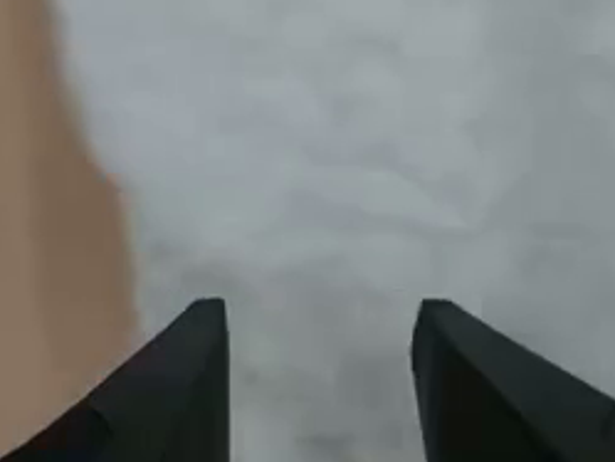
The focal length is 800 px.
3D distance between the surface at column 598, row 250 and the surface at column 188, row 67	0.11 m
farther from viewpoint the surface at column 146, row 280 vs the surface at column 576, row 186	The surface at column 146, row 280
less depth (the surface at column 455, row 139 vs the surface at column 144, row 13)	The surface at column 455, row 139
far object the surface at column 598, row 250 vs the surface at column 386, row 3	The surface at column 386, row 3
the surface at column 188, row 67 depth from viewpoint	0.21 m
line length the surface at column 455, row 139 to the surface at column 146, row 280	0.08 m
